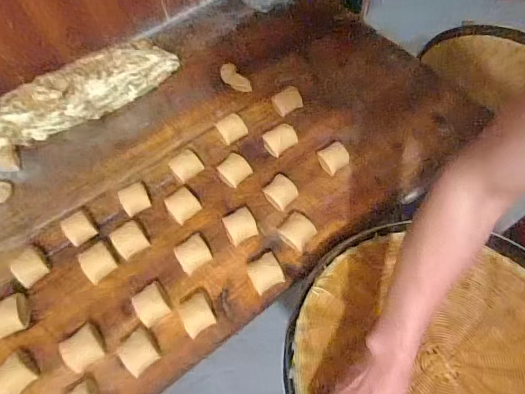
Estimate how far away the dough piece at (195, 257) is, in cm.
68.7
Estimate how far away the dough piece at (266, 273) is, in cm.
66.2
